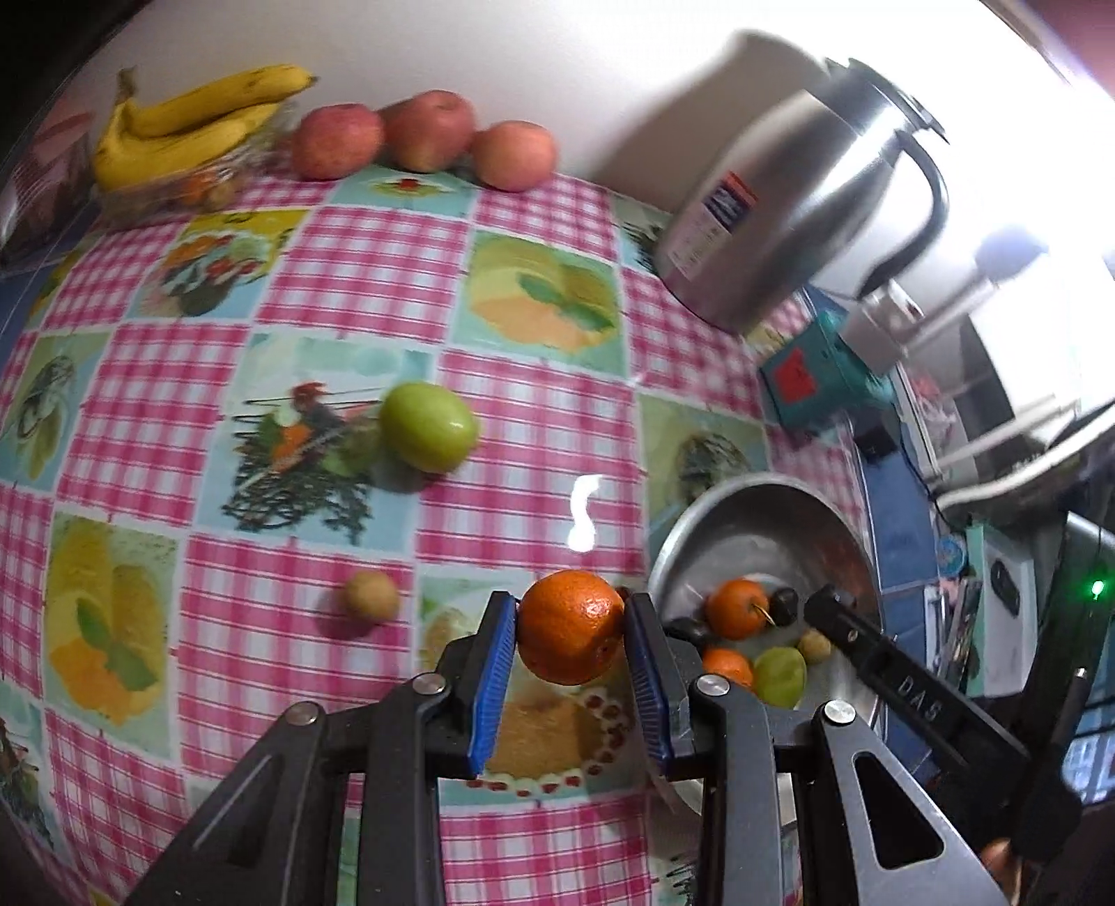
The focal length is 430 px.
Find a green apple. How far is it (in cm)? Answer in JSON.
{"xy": [428, 427], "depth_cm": 17.7}
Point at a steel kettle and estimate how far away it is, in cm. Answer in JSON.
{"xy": [787, 203], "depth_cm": 21.5}
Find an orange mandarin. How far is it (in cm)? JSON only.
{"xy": [570, 625], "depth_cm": 11.0}
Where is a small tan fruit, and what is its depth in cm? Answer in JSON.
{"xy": [370, 593], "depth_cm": 15.7}
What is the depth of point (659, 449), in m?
0.26
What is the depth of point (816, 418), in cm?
29.2
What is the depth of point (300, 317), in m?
0.20
